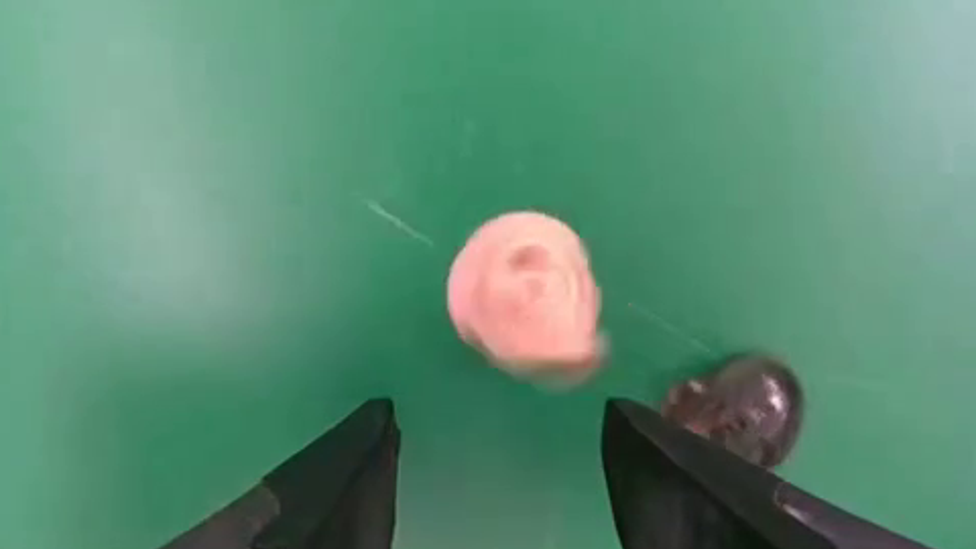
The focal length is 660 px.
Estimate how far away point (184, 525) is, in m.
0.118
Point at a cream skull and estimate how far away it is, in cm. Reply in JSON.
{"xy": [525, 295], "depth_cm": 11.7}
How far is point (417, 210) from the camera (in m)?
0.115
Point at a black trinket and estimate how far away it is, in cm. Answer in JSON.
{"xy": [735, 403], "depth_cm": 11.8}
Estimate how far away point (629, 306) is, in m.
0.121
